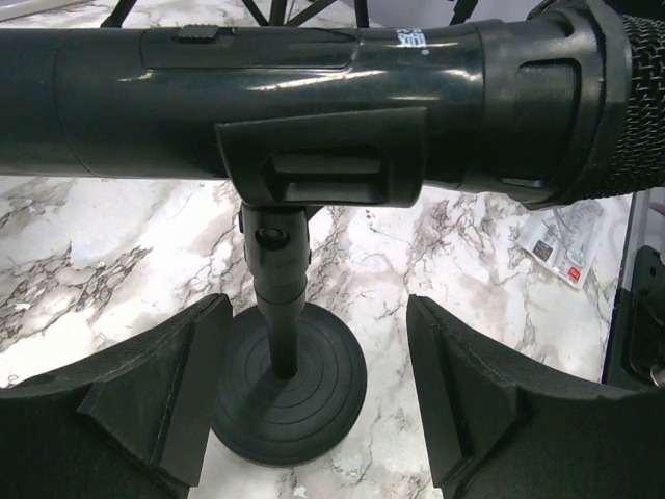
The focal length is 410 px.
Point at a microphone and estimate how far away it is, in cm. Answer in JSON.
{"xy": [538, 109], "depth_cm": 10.3}
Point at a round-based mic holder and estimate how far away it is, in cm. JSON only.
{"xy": [292, 390], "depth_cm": 26.9}
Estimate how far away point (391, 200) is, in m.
0.118
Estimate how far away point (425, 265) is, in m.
0.391
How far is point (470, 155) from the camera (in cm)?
11.0
